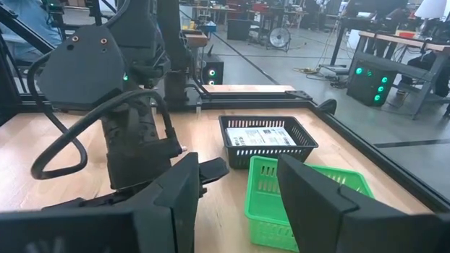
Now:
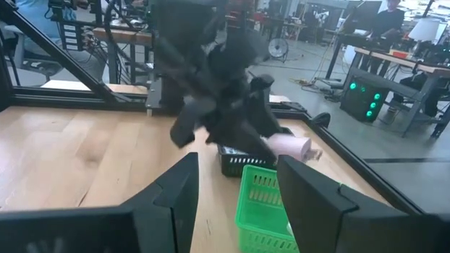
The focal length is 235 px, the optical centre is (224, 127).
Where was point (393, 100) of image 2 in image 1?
[401, 83]
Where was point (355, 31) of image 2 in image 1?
[359, 14]
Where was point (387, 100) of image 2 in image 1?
[395, 82]
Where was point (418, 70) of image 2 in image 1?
[427, 49]
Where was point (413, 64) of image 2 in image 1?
[421, 44]
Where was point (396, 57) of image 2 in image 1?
[402, 38]
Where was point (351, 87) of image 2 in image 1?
[357, 72]
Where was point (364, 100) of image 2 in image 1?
[372, 84]
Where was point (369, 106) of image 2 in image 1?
[376, 90]
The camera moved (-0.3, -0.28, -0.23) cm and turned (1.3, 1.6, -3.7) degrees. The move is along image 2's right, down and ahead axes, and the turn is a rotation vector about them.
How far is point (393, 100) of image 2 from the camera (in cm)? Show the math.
In image 1: (401, 83)
Lens distortion: small
With the camera's turn undone = (401, 83) rotated by (-1.3, -1.6, 3.7) degrees = (393, 100)
Disparity in x = 393 - 393 = 0 px, too small to triangulate
Estimated depth: about 340.6 cm
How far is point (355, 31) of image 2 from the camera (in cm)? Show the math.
In image 1: (359, 14)
Lens distortion: small
With the camera's turn undone = (359, 14) rotated by (-1.3, -1.6, 3.7) degrees = (356, 31)
Disparity in x = 356 - 355 = 1 px, too small to triangulate
Estimated depth: about 362.5 cm
